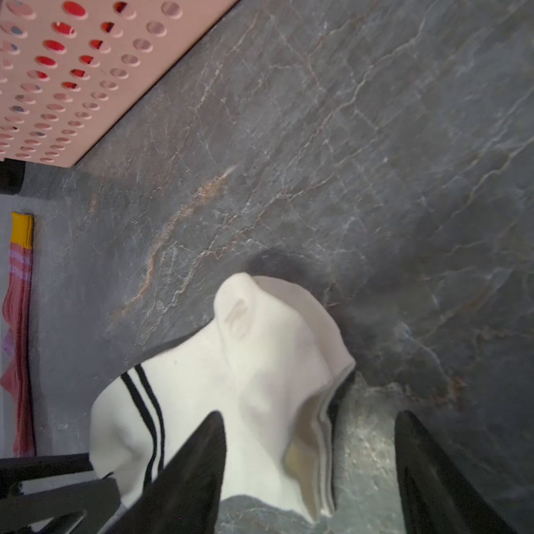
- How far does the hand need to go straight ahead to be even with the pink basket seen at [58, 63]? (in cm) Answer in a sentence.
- To be level with the pink basket seen at [58, 63], the gripper must still advance 13 centimetres.
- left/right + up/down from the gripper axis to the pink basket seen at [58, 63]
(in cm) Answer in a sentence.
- To line the gripper up with the pink basket seen at [58, 63] in its own frame, it should move 14 centimetres to the left and 10 centimetres up.
